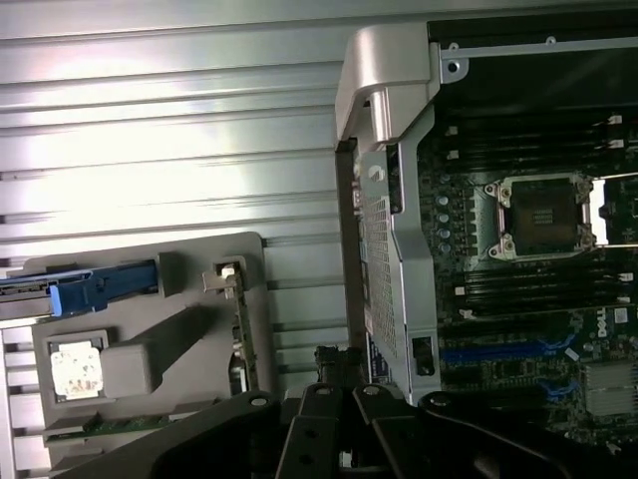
### What's the distance to the tray at pixel column 198, row 262 from the camera position in cm?
35.7 cm

### So how far away from us is the spot at column 525, row 63 in this picture in cm?
21.3 cm

### Depth check: which is nearer the camera, the spot at column 156, row 368 or the spot at column 620, row 254?
the spot at column 156, row 368

### How far is it from the tray at pixel column 198, row 262 over to the spot at column 525, row 63 in cm?
29.0 cm

